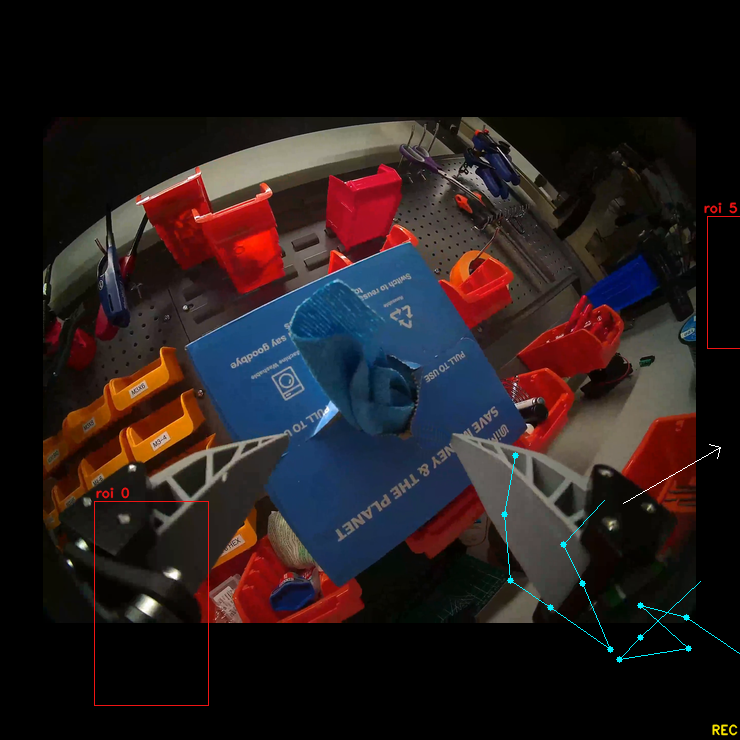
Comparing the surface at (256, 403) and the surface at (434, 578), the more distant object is the surface at (434, 578).
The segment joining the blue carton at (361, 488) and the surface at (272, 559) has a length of 231 millimetres.
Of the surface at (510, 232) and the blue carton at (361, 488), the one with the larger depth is the surface at (510, 232).
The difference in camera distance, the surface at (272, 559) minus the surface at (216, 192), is -317 millimetres.
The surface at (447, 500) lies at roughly 162 millimetres from the camera.
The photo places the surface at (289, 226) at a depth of 469 millimetres.
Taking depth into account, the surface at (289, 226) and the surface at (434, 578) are 629 millimetres apart.
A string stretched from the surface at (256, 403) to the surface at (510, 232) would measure 707 millimetres.
